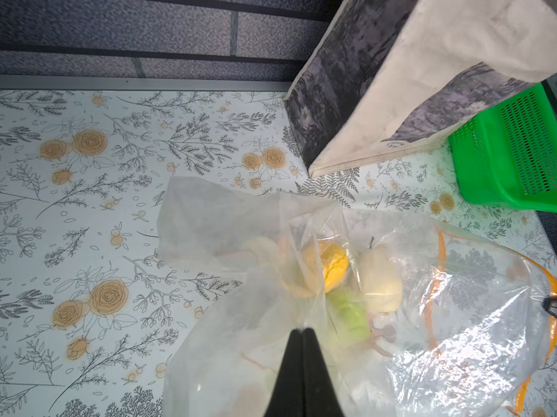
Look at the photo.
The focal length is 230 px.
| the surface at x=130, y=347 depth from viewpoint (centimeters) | 30.3 |
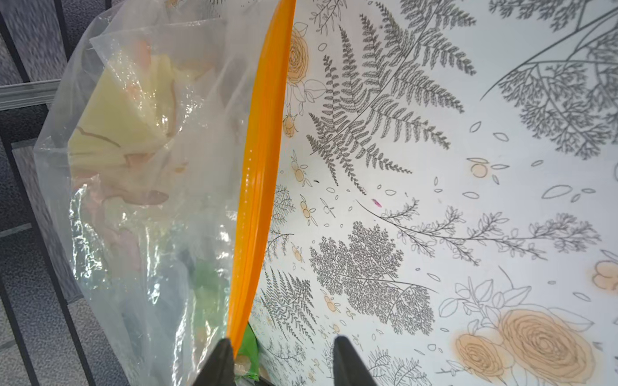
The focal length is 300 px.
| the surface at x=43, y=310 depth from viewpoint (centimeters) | 58.2 |
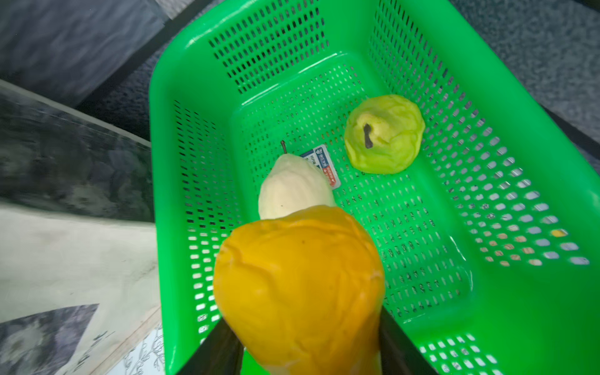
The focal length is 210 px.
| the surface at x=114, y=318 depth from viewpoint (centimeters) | 22.0 |
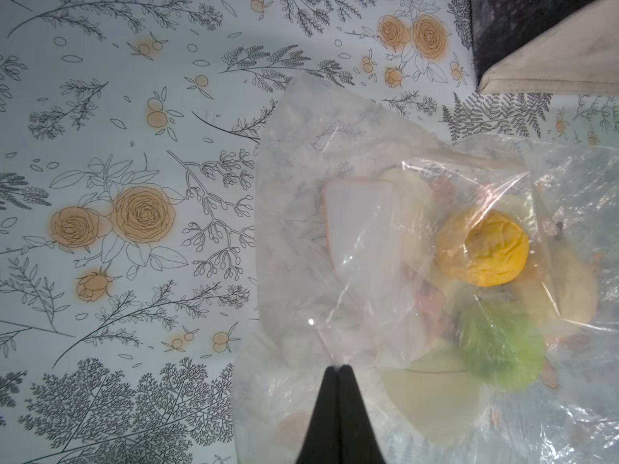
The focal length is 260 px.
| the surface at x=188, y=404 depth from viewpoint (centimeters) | 21.4 |
